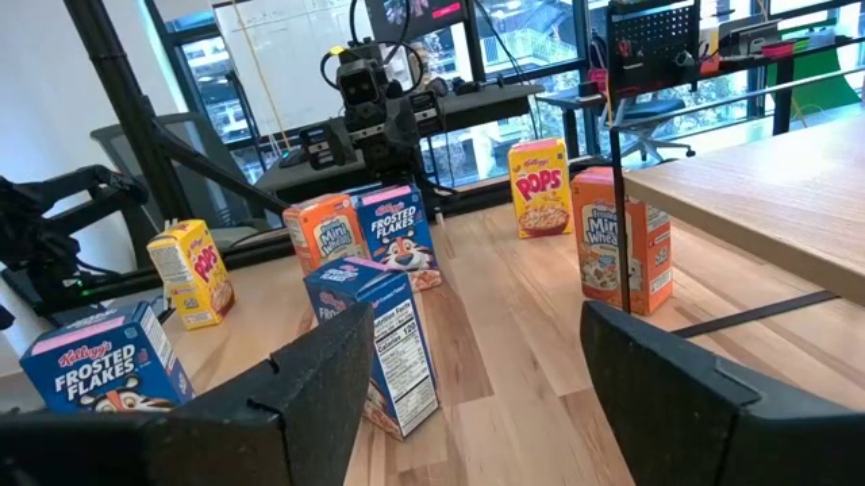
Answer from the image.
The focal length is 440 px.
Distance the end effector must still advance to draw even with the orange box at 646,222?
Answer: About 24.5 centimetres
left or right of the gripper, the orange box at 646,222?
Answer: Right
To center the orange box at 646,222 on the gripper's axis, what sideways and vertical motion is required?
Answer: Right: 15.6 centimetres, then down: 5.3 centimetres
